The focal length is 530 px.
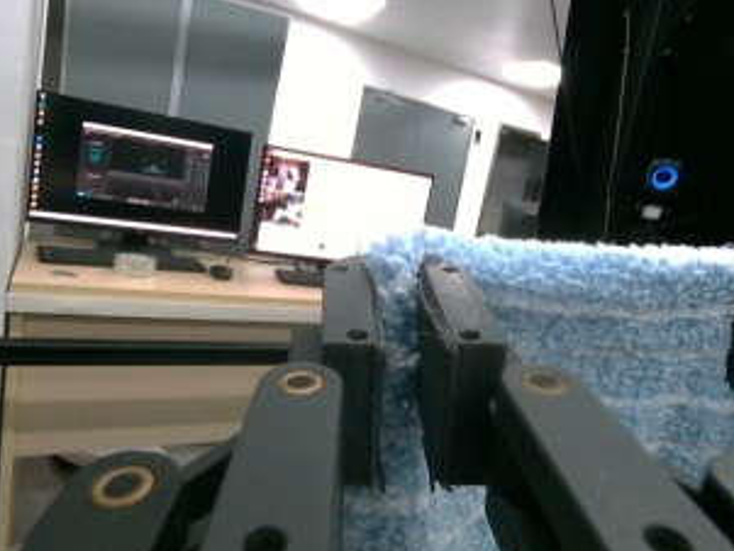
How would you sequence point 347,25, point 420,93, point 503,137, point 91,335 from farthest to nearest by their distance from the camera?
point 503,137 → point 420,93 → point 347,25 → point 91,335

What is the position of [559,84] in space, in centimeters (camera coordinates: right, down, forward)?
(48.1, -48.1, 134.7)

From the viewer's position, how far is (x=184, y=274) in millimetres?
1437

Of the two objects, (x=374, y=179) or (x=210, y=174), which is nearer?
(x=210, y=174)

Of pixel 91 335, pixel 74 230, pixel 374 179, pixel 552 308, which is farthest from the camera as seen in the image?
pixel 374 179

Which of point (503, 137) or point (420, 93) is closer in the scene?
point (420, 93)

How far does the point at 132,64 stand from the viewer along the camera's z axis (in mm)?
1635

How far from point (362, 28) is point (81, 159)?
372.0 cm

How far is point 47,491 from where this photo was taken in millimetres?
1533

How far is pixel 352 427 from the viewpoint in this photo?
0.264 feet

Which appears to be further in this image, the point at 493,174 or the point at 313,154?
the point at 493,174

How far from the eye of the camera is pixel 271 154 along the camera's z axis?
5.427ft

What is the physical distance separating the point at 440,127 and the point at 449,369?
5.423 metres

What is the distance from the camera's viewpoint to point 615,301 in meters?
0.133

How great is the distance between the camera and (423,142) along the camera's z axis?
5192 millimetres

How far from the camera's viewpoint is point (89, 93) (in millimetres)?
1593

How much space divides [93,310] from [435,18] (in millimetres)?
4204

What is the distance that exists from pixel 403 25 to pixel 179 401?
13.585 feet

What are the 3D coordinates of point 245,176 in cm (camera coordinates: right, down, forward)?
(-39.2, -31.7, 167.5)

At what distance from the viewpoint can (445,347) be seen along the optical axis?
0.082 meters

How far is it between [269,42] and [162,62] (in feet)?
1.233

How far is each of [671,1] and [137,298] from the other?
1.476 m

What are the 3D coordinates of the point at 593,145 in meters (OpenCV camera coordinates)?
(0.586, -0.339, 1.401)
